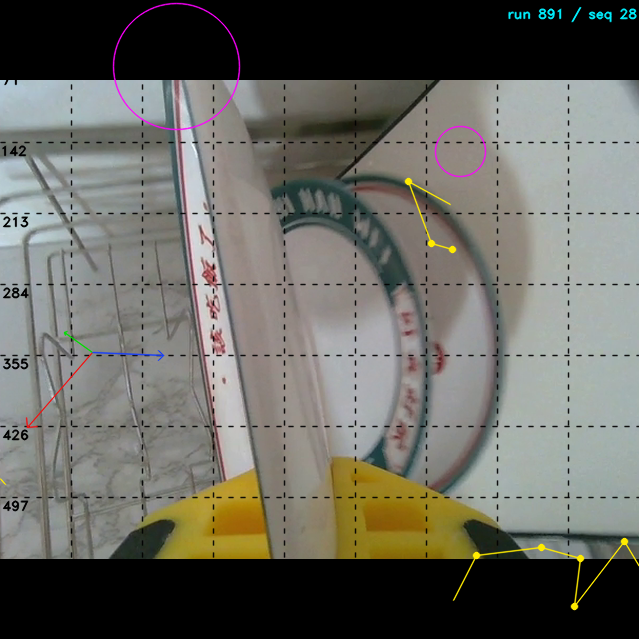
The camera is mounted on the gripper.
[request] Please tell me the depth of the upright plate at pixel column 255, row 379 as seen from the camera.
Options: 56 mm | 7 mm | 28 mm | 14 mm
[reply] 56 mm
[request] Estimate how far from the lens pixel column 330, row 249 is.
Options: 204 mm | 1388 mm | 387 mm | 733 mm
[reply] 204 mm
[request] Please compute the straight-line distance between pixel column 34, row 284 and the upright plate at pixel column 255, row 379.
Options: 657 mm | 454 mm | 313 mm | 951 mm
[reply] 313 mm
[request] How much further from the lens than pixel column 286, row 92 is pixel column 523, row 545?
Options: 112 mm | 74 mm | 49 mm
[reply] 74 mm
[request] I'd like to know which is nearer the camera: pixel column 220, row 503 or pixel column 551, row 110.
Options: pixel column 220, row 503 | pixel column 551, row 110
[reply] pixel column 220, row 503
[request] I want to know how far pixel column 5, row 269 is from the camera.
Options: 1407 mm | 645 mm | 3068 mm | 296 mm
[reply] 296 mm
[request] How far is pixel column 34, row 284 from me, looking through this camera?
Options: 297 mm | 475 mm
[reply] 297 mm
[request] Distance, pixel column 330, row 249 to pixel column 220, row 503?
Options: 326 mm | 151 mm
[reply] 151 mm
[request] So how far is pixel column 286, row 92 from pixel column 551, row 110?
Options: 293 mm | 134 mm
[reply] 134 mm
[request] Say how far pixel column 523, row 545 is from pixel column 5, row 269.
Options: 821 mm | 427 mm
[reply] 427 mm
